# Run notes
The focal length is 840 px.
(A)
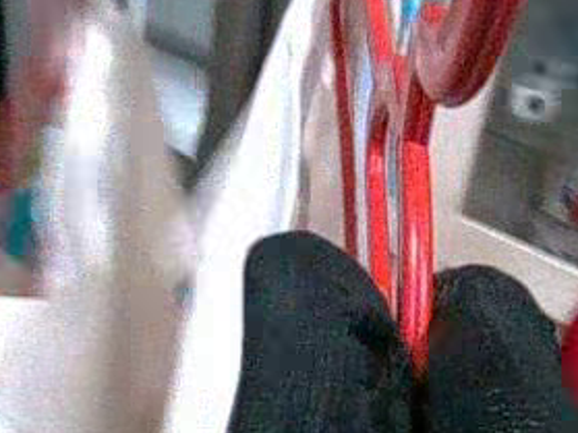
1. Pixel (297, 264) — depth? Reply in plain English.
It's about 82 millimetres away.
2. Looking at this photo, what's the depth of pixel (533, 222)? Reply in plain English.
It's about 865 millimetres away.
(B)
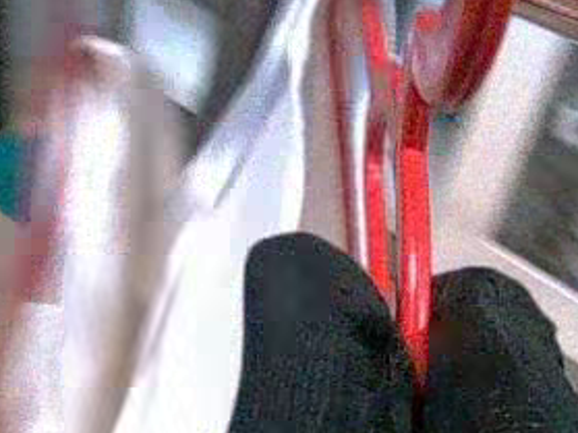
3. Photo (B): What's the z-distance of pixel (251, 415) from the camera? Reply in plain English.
It's roughly 66 millimetres from the lens.
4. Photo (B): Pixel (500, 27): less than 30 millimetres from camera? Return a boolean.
false
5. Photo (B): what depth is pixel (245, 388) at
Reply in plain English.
Looks like 70 millimetres.
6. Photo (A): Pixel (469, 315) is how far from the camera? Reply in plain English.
I'd say 79 millimetres.
